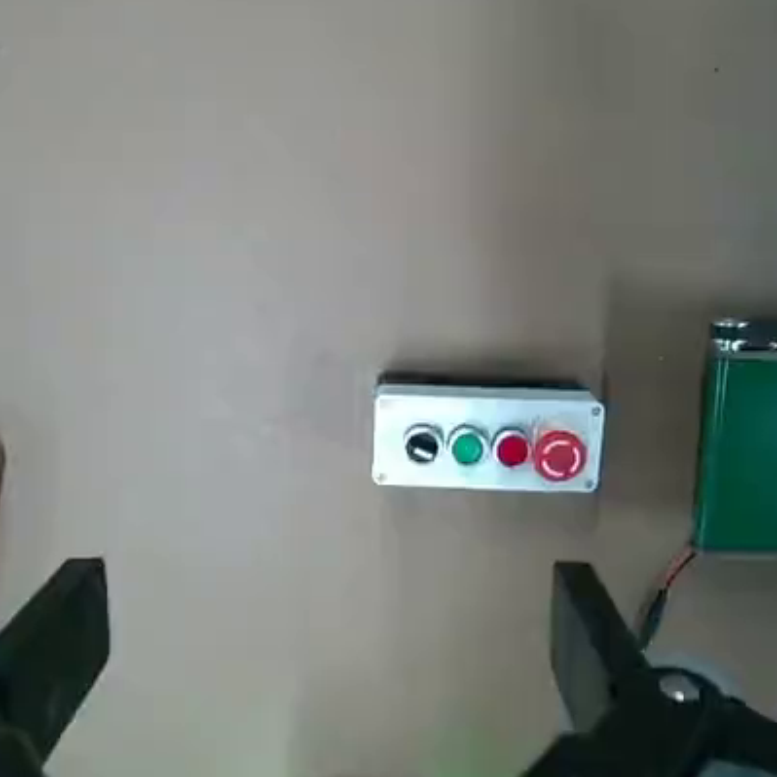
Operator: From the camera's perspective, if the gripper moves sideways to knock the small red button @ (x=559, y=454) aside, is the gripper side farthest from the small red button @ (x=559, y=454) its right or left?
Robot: left
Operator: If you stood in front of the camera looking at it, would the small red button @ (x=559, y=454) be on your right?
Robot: no
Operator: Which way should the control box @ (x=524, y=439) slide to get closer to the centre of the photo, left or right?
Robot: left
